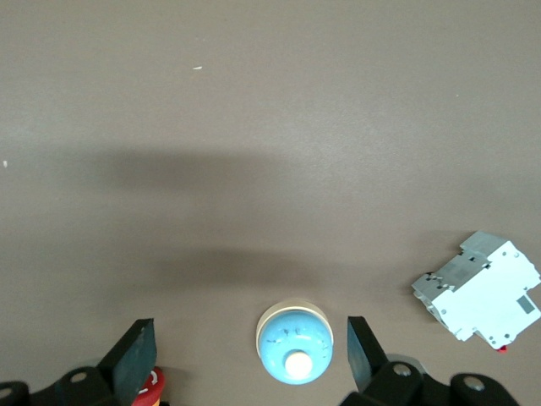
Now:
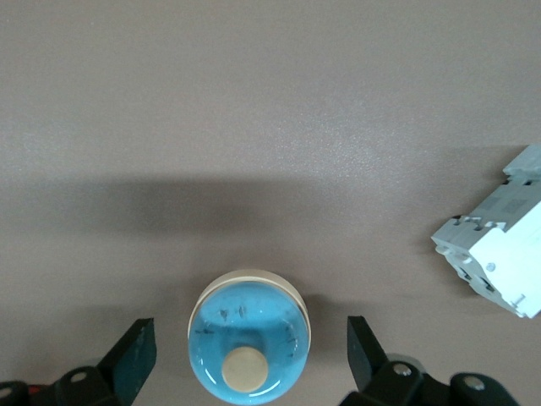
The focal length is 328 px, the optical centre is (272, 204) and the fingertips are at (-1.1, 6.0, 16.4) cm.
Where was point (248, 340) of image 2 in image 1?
[300, 347]
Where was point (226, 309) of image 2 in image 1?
[287, 328]
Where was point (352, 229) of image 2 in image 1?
[360, 277]
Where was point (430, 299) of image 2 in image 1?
[408, 323]
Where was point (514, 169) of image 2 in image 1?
[466, 247]
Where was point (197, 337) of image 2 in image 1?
[268, 344]
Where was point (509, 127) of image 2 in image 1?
[465, 218]
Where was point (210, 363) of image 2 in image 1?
[277, 359]
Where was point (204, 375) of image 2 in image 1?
[273, 367]
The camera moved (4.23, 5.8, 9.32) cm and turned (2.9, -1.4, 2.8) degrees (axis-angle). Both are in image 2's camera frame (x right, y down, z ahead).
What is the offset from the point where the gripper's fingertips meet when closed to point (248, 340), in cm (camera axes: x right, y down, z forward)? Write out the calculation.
Match in image 1: (300, 347)
Lens distortion: small
Corrected for the turn = (300, 347) rotated by (-2.9, 1.4, -2.8) degrees = (316, 366)
Disparity in x = 316 - 248 = 68 px
Pixels from centre = 316 - 272 = 44 px
Depth = (focal length × move right - pixels from centre × move ahead) / disparity = (328 × 4.23 - 44 × 9.32) / 68 = (1387.44 - 410.08) / 68 = 977.36 / 68 = 14.4 cm
Right of the camera = (x - centre x) × depth / focal length = (248 - 272) × 14.4 / 328 = -1.1 cm
Down from the camera = (y - centre y) × depth / focal length = (340 - 204) × 14.4 / 328 = 6.0 cm
From the fingertips = (right, down, depth) - fingertips = (-1.1, 6.0, 14.4) - (-1.1, 6.0, 16.4) = (0.0, 0.0, -2.0) cm
Would closing now pinch that exact spot? yes
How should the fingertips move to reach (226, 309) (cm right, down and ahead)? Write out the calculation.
Match in image 1: (287, 328)
Lens distortion: small
Corrected for the turn = (287, 328) rotated by (-2.9, 1.4, -2.8) degrees = (302, 346)
Disparity in x = 302 - 226 = 76 px
Pixels from centre = 302 - 272 = 30 px
Depth = (focal length × move right - pixels from centre × move ahead) / disparity = (328 × 4.23 - 30 × 9.32) / 76 = (1387.44 - 279.6) / 76 = 1107.84 / 76 = 14.6 cm
Right of the camera = (x - centre x) × depth / focal length = (226 - 272) × 14.6 / 328 = -2.0 cm
Down from the camera = (y - centre y) × depth / focal length = (309 - 204) × 14.6 / 328 = 4.7 cm
From the fingertips = (right, down, depth) - fingertips = (-2.0, 4.7, 14.6) - (-1.1, 6.0, 16.4) = (-0.9, -1.3, -1.8) cm
Would closing now pinch that exact spot? maybe
